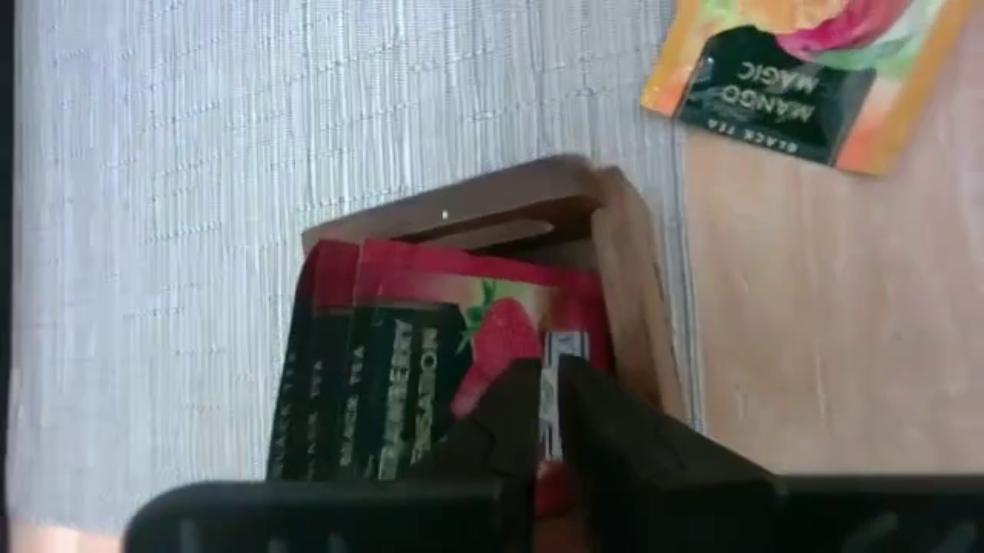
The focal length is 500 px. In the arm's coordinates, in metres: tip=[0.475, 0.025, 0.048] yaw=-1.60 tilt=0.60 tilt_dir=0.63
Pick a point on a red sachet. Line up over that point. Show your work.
Red sachet: pixel (463, 331)
Spot straight below the gripper: (590, 359)
Error right in the picture ~ -0.014 m
Error up in the picture ~ 0.008 m
Picture right, in the arm's axes = (cos(yaw), sin(yaw)) = (cos(-1.60), sin(-1.60)) = (-0.029, -1.000)
Picture up, in the arm's axes = (-sin(yaw), cos(yaw)) = (1.000, -0.029)
Move = error right * picture right + error up * picture up = -0.014 * (-0.029, -1.000) + 0.008 * (1.000, -0.029) = (0.008, 0.014) m
Target = tip + move = (0.475, 0.025) + (0.008, 0.014) = (0.483, 0.039) m
Distance to move = sqrt(0.008**2 + 0.014**2) = 0.016 m
Already lined up (within 0.02 m)? 0.016 < 0.02, so yes
